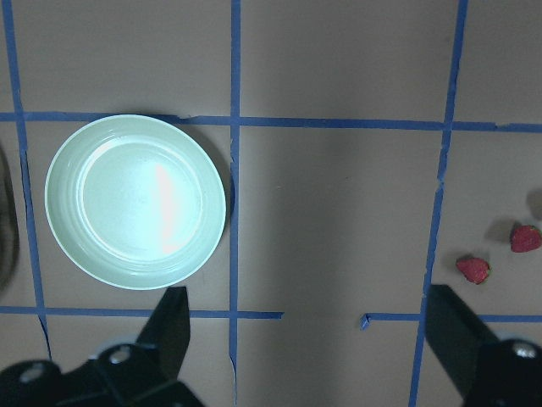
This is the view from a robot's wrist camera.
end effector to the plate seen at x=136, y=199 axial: 28.8 centimeters
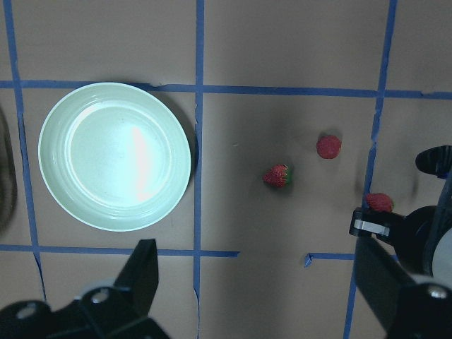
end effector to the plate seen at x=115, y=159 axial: 28.5 centimeters
